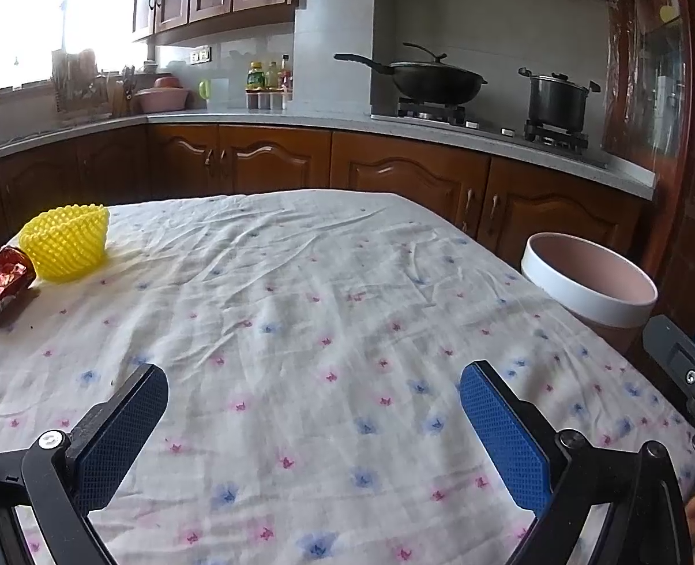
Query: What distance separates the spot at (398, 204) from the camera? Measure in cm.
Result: I'd estimate 55cm.
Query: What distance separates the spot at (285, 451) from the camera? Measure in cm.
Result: I'd estimate 17cm.
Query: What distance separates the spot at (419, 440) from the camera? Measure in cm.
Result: I'd estimate 19cm.
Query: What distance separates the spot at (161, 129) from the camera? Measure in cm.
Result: I'd estimate 125cm.
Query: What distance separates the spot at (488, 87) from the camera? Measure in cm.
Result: I'd estimate 117cm.
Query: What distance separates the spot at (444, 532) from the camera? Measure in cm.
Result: I'd estimate 13cm.
